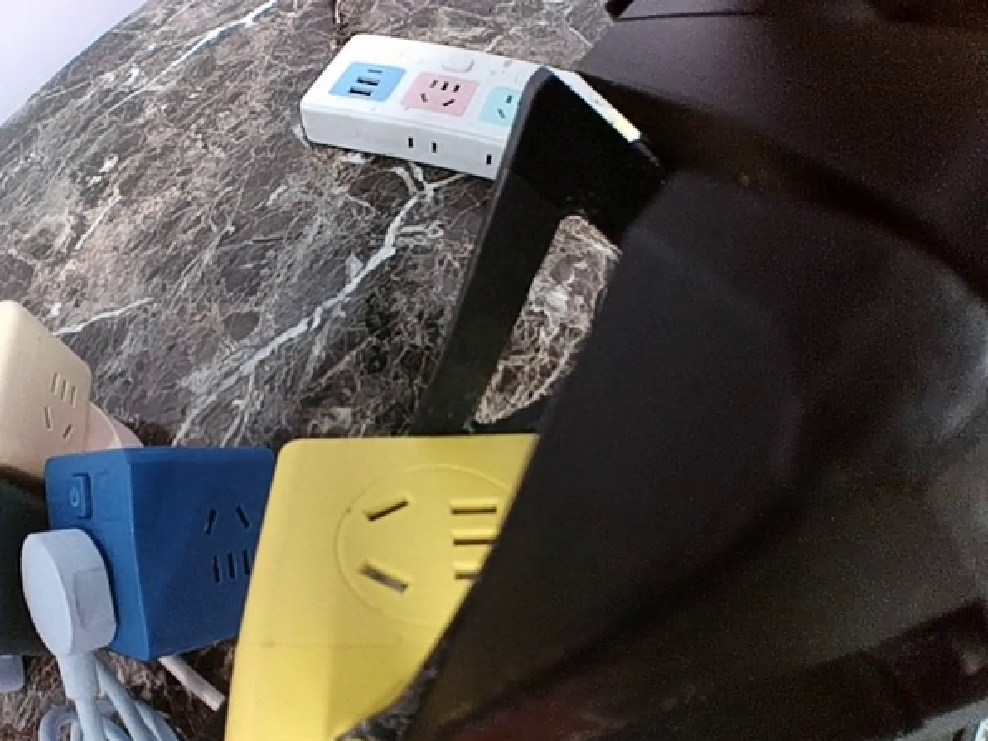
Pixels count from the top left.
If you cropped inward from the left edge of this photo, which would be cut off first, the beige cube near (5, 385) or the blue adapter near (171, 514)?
the beige cube
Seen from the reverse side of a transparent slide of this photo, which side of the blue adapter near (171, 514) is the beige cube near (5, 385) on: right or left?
right
